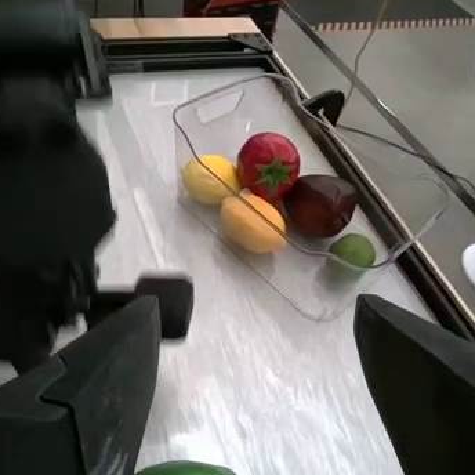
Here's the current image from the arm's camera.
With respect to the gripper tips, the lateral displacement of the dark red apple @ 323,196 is 10.3 centimeters right.
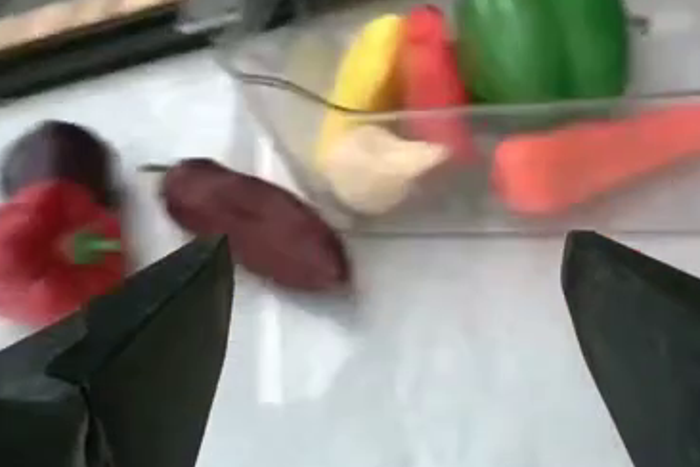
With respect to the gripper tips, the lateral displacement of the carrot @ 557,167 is 7.7 centimeters right.
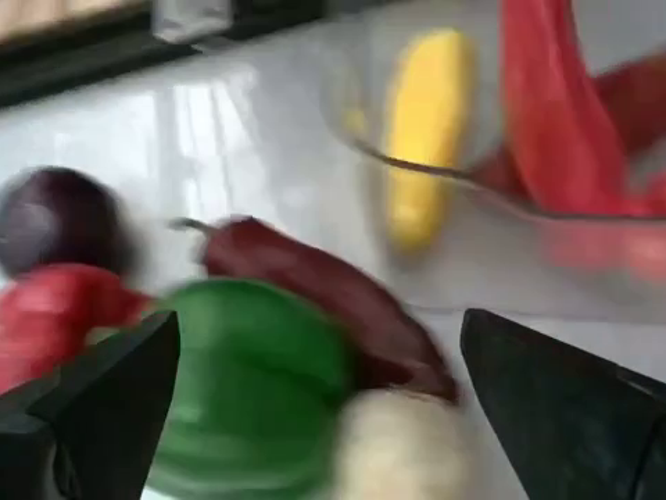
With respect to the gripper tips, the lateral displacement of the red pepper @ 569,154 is 10.4 centimeters right.
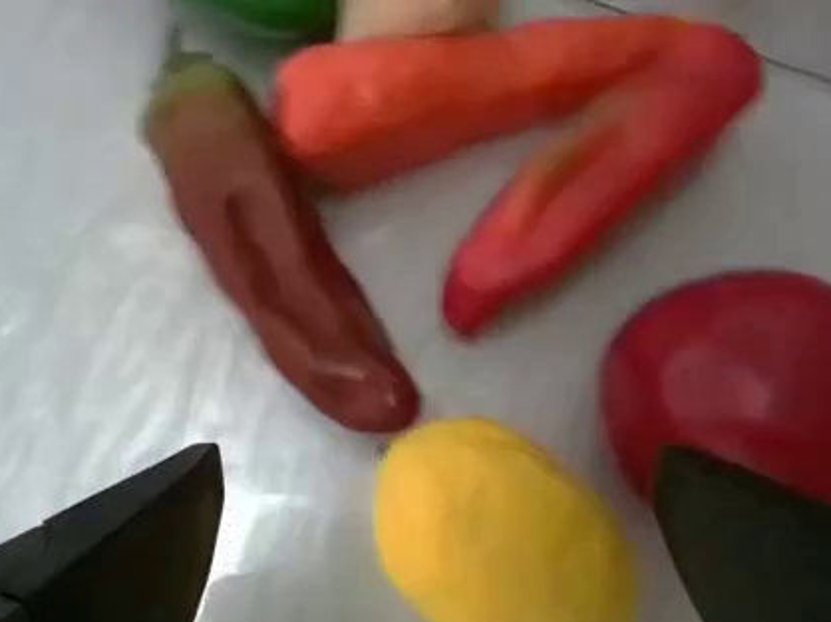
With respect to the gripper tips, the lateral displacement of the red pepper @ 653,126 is 6.8 centimeters right.
